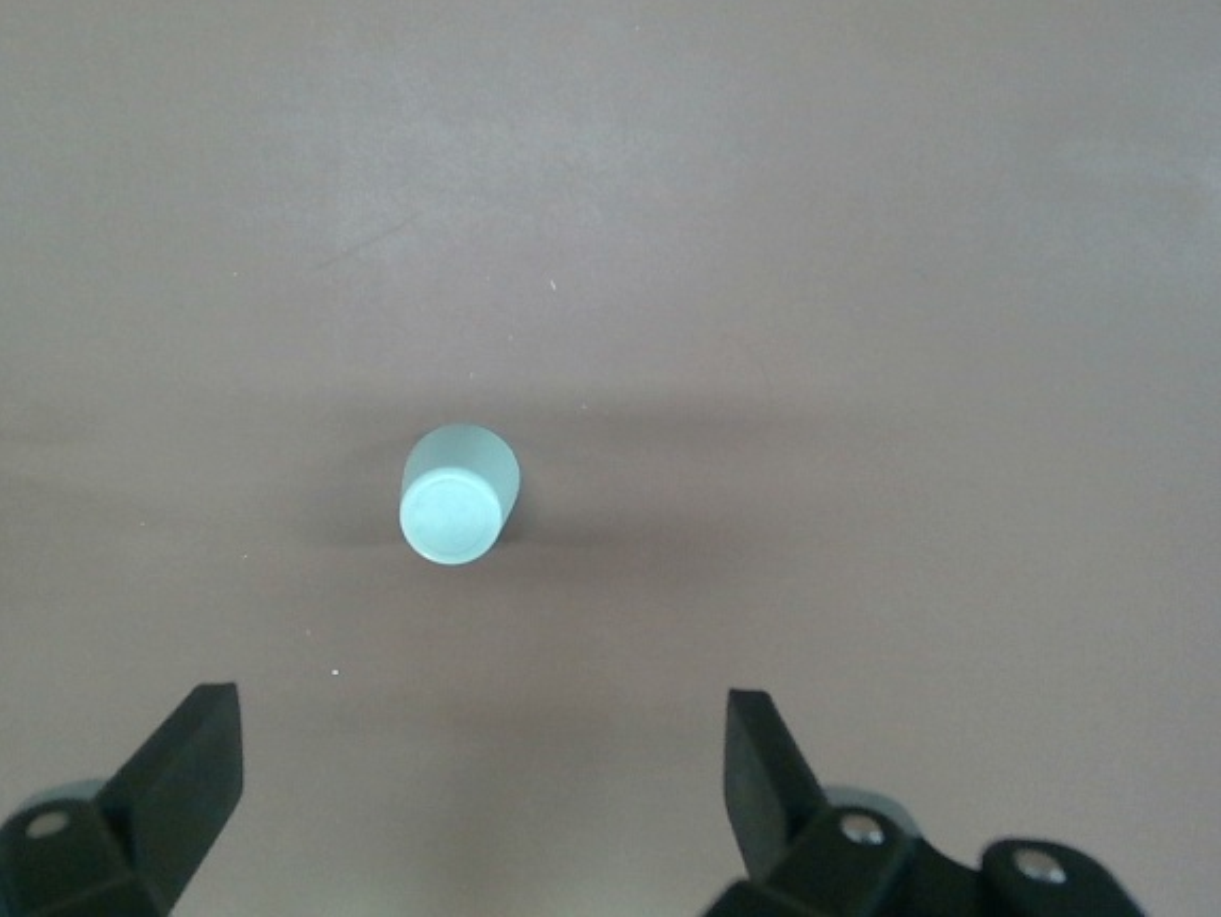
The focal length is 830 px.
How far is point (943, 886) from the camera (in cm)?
10.1
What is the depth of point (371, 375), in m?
0.52
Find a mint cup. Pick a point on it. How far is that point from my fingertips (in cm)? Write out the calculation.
Where the fingertips would meet: at (491, 709), depth ~ 16.4 cm
Mint cup: at (462, 475), depth ~ 44.7 cm
Forward = object depth - fingertip depth = 44.7 - 16.4 = 28.3 cm
Right of the fingertips ~ -3.4 cm
Down from the fingertips ~ -2.4 cm
Distance = sqrt(forward**2 + right**2 + down**2) = sqrt(28.3**2 + (-3.4)**2 + (-2.4)**2) = 28.6 cm
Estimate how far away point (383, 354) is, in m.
0.52
